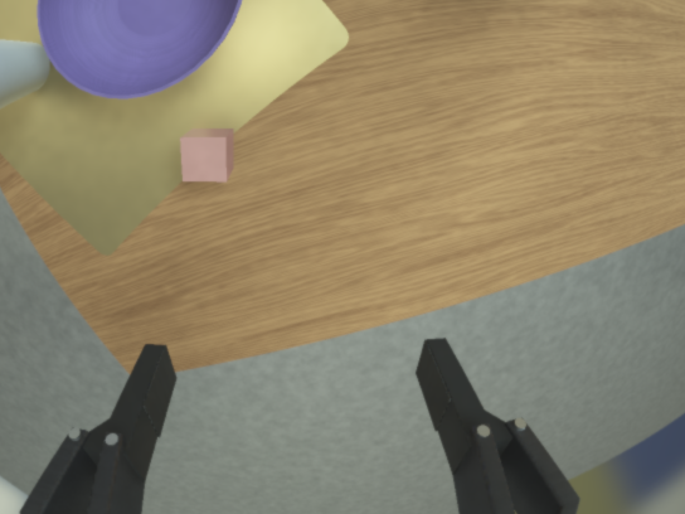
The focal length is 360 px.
Question: Right or left: which way to slide the gripper toward the bowl near 135,27?
Answer: Easy: left.

Question: Hey, is the spot at 418,25 within 60 cm of your fingertips right now?
Answer: Yep.

Question: distance gripper fingertips→the cup near 5,76? Use cm.
Answer: Around 33.2 cm to the cup near 5,76.

Question: What lateral offset separates the cube near 207,154 from the gripper's fingertips? Use cm.
Answer: Maybe 7.6 cm to the left.

Question: Relative to where the hand is now, is the spot at 348,114 left or right?
Answer: Right, as far as I can tell.

